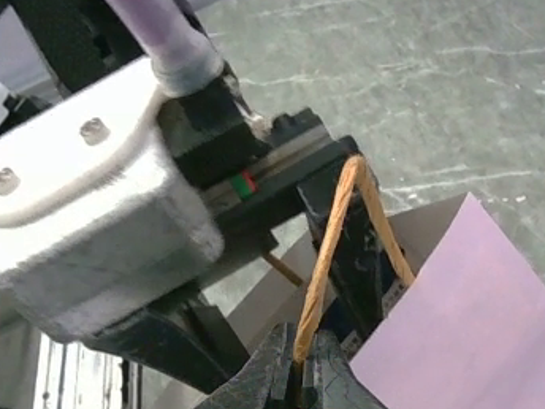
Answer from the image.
- Between the point at (360, 24) and the point at (512, 146), how far is it? Give it in centimetres.
= 22.5
- What's the depth of the point at (159, 335) in this frame? Give it in centimetres.
= 18.9
- Please tell me the depth of the point at (133, 260) as seen from the camera. Give it in centimetres.
= 12.2
- Who's closer to the camera, the point at (222, 298) or the point at (360, 24)?
= point at (222, 298)
- Less than 7.8 cm between the lens and the point at (228, 210)?
= no
- Camera-to-point at (179, 278) range? Give it in centimetres.
= 12.7
